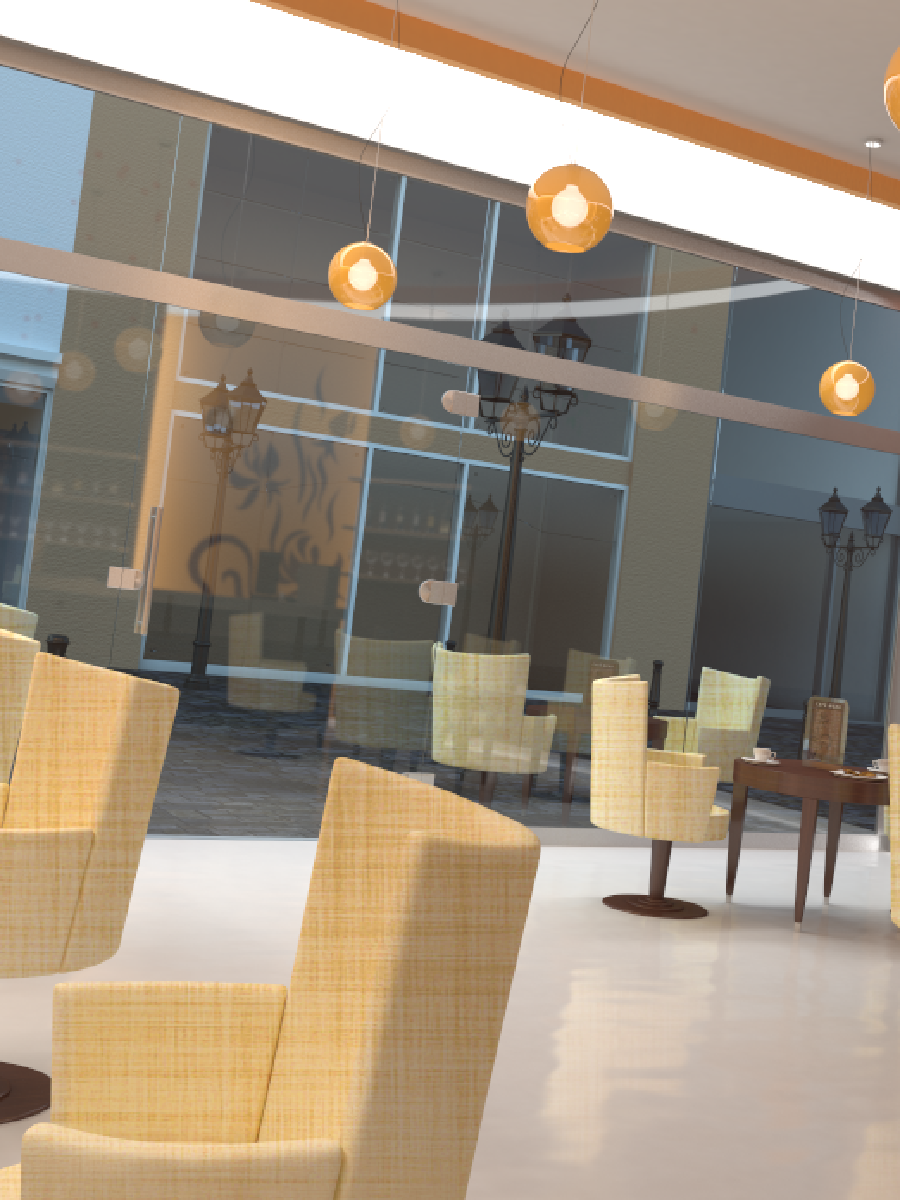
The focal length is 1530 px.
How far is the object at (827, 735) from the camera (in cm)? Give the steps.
Opposite edges: (829, 697), (822, 762)
Physical span ≈ 30.6 cm
Span in the image = sqrt((829 - 822)^2 + (762 - 697)^2) = 65 px
Depth = focal length * physical span / span in the image = 1530 * 30.6 / 65 = 720.3 cm
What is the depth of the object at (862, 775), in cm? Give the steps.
Opposite edges: (829, 772), (888, 776)
Physical span ≈ 27.0 cm
Span in the image = sqrt((888 - 829)^2 + (776 - 772)^2) = 59 px
Depth = focal length * physical span / span in the image = 1530 * 27.0 / 59 = 700.2 cm
